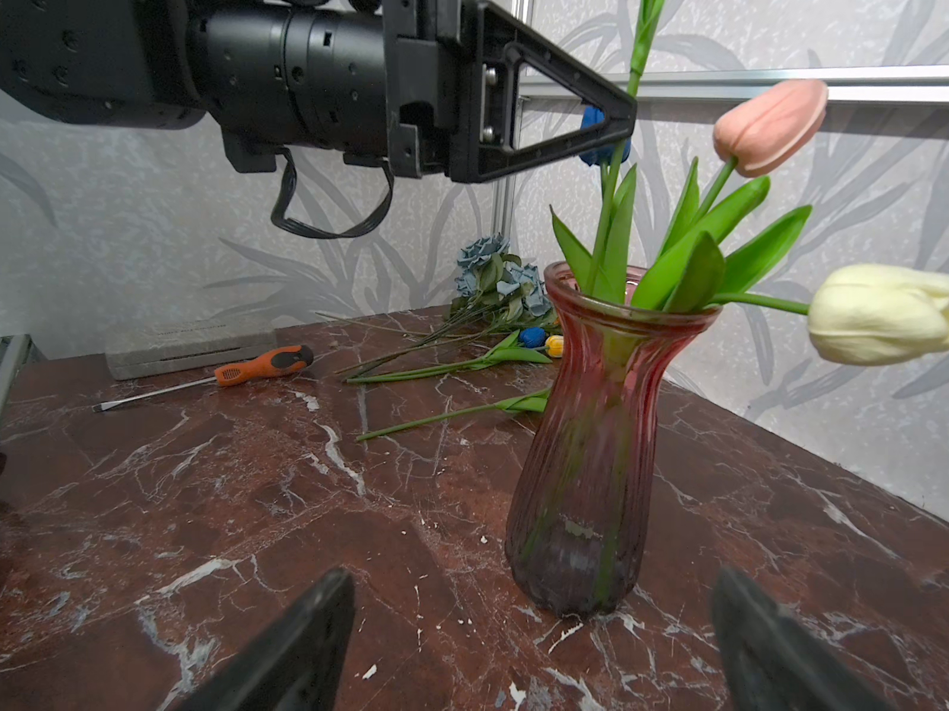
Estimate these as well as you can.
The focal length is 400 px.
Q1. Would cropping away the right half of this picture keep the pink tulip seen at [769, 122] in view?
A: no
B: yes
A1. A: no

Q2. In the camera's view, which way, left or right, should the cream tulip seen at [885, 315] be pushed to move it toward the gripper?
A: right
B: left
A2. B: left

